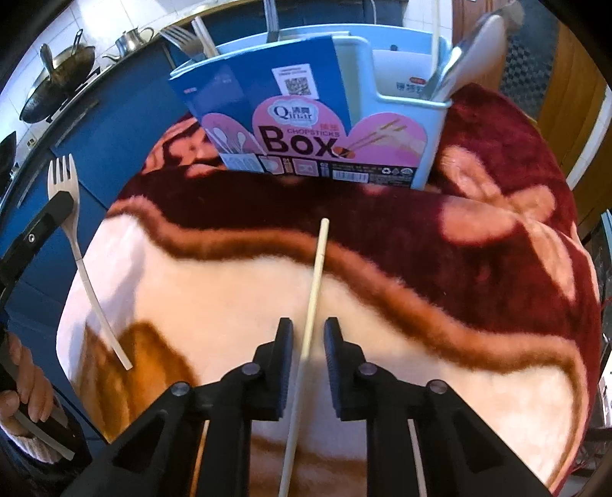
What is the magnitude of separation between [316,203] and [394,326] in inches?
3.83

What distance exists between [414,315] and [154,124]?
69.6 cm

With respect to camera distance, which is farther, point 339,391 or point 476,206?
point 476,206

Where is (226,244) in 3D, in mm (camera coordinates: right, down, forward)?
(-57, -15, 159)

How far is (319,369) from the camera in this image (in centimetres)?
11.5

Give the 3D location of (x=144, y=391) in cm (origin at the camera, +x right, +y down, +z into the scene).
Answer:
(-11.9, 9.3, 12.4)

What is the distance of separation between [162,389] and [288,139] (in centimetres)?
19.1

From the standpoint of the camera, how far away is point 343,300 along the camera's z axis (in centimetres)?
12.8

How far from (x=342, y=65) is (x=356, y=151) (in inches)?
2.46

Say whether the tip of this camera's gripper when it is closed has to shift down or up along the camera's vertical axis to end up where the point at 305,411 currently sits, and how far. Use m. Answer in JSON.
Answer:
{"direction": "down", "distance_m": 0.040}

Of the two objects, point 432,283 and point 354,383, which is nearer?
point 354,383

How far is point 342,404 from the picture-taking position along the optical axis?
0.065m

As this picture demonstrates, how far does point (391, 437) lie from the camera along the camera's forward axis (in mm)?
47

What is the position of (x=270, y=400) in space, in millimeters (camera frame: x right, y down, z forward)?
(-12, 44, 66)

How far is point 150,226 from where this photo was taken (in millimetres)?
188

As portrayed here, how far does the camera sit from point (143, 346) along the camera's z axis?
139 mm

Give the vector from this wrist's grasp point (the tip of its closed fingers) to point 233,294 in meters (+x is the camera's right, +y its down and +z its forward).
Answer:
(-0.047, -0.018, 0.013)

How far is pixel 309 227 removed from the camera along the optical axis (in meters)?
0.153

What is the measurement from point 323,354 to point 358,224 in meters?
0.084

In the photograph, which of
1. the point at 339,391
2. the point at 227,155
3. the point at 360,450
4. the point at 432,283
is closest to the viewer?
the point at 339,391

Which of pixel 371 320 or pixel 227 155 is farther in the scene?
pixel 227 155

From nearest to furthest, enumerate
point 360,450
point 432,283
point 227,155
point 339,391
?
point 339,391, point 360,450, point 432,283, point 227,155

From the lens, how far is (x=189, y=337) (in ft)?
0.446

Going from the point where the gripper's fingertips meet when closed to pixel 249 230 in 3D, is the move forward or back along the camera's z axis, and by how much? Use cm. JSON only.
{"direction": "forward", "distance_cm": 3.2}

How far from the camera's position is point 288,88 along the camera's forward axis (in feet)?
0.327

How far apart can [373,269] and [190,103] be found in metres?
0.173

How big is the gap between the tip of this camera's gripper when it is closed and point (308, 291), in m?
0.022
